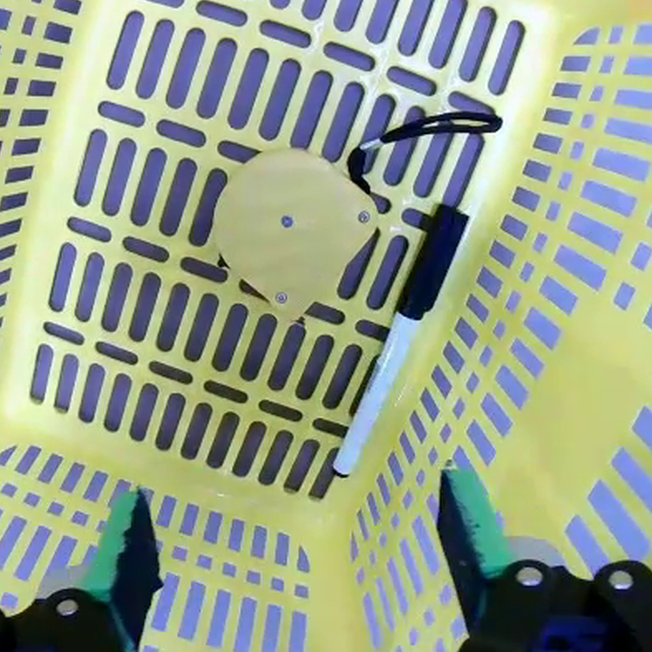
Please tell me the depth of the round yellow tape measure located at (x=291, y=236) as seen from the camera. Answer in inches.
Depth: 9.2 inches.
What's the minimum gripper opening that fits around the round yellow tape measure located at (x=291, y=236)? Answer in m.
0.057 meters
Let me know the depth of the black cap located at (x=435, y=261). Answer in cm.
Looks like 24.4 centimeters.
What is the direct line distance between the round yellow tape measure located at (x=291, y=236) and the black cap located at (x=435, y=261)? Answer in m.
It comes to 0.063 meters.
